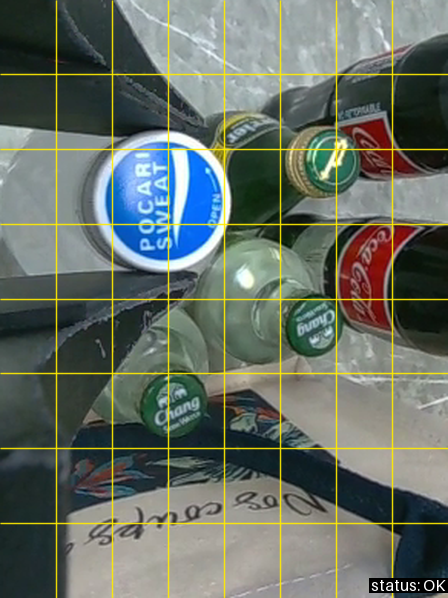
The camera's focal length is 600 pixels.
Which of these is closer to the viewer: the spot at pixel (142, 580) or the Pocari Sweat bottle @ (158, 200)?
The Pocari Sweat bottle @ (158, 200) is nearer.
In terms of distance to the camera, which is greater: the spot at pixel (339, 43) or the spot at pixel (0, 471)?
My answer is the spot at pixel (339, 43).
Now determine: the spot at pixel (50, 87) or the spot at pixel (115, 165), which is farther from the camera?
The spot at pixel (115, 165) sits farther back.
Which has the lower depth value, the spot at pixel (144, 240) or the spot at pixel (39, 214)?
It's the spot at pixel (144, 240).
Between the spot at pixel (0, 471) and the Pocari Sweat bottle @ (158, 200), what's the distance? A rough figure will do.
About 9 centimetres apart.
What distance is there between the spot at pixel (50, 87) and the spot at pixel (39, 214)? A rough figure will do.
~7 centimetres
